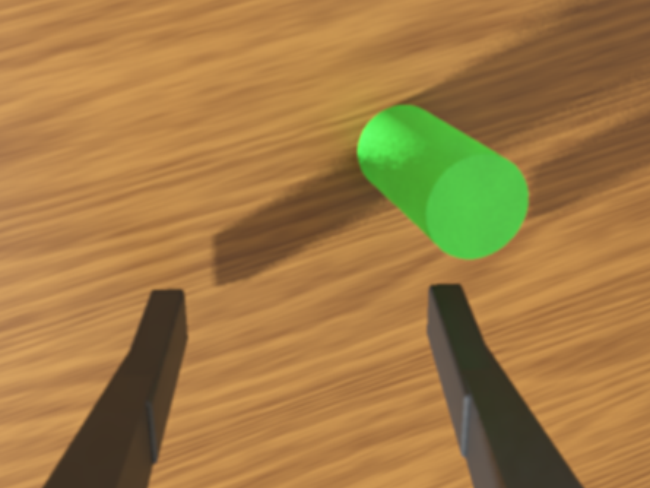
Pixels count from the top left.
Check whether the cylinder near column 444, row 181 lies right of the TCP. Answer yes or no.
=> yes
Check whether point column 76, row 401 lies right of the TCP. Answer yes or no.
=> no
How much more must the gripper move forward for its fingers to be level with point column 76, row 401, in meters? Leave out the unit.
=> 0.005
